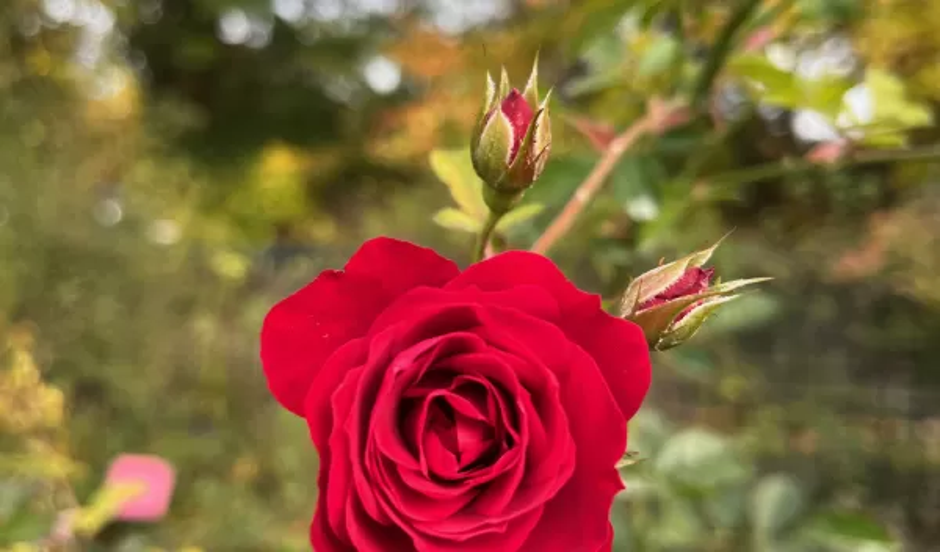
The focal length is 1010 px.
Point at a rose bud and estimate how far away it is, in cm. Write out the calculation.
Location: (511, 140)
Opposite edges: (500, 210), (536, 60)
Apparent size = √((536 − 500)² + (210 − 60)²) = 154 px
True size ≈ 2.9 cm
Depth = focal length × true size / apparent size = 1010 × 2.9 / 154 = 19.0 cm
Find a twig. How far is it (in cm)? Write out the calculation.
Location: (605, 168)
Opposite edges: (533, 251), (665, 107)
Apparent size = √((665 − 533)² + (251 − 107)²) = 195 px
True size ≈ 5.1 cm
Depth = focal length × true size / apparent size = 1010 × 5.1 / 195 = 26.4 cm
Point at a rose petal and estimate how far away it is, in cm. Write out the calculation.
Location: (340, 311)
Opposite edges: (265, 372), (425, 248)
Apparent size = √((425 − 265)² + (372 − 248)²) = 202 px
True size ≈ 3.4 cm
Depth = focal length × true size / apparent size = 1010 × 3.4 / 202 = 17.0 cm
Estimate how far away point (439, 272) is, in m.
0.171
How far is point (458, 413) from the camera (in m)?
0.172
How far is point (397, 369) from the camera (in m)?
0.162
